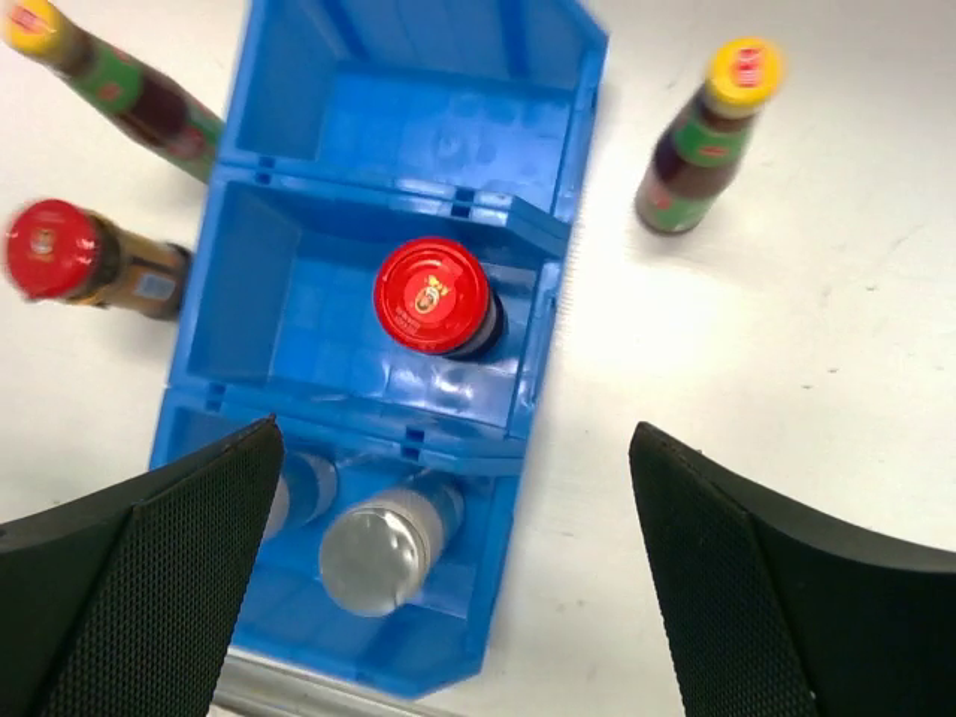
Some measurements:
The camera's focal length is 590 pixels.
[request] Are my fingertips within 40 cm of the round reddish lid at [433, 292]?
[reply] Yes.
